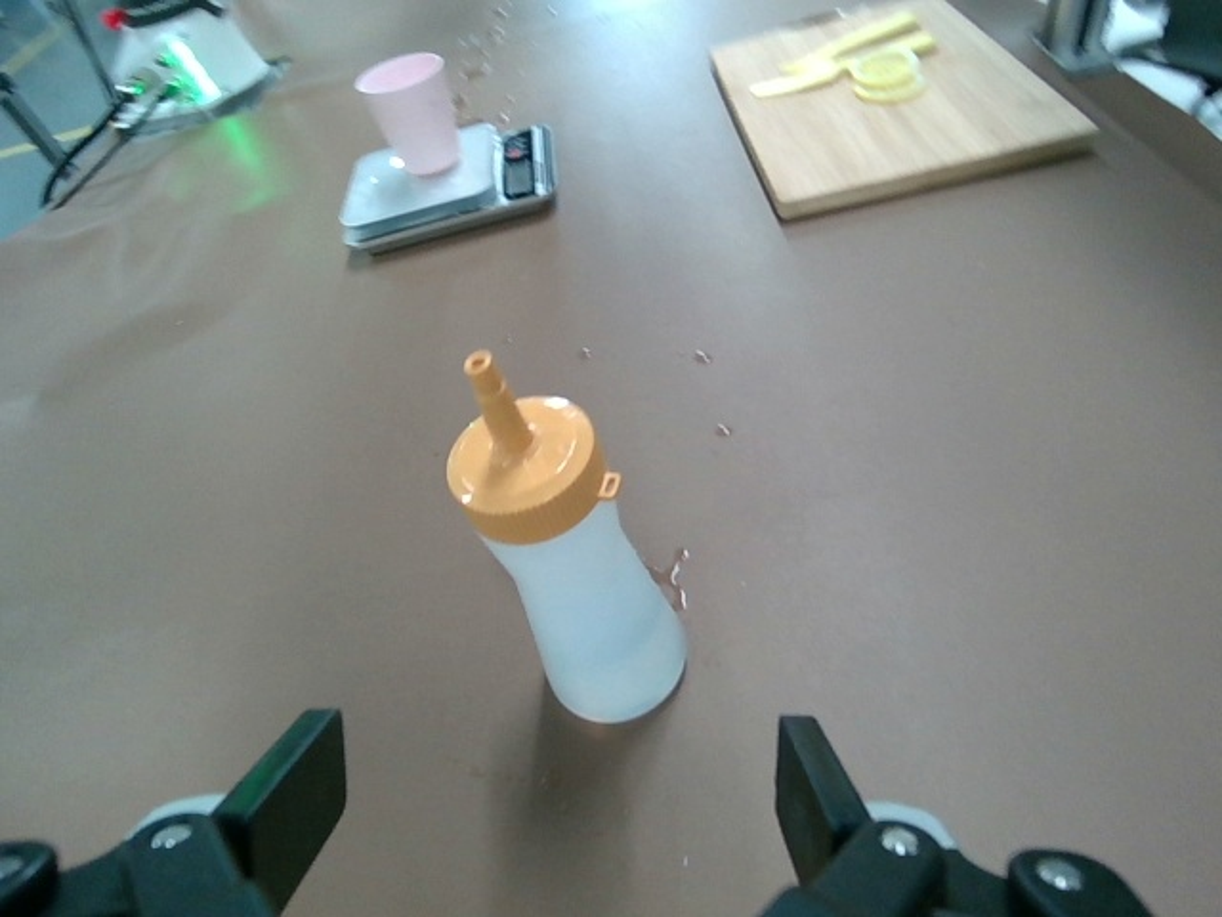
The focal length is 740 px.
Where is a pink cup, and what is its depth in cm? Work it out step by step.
Location: (405, 90)
Opposite edges: (394, 58), (432, 172)
Size in the image = sqrt((432 - 394)**2 + (172 - 58)**2) = 120 px
Real size ~ 10.6 cm
Distance from the camera = focal length * real size / size in the image = 740 * 10.6 / 120 = 65.4 cm
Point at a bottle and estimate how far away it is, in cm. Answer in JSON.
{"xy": [531, 482], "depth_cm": 23.9}
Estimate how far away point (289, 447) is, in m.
0.531
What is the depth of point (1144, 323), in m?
0.434
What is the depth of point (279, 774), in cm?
12.2
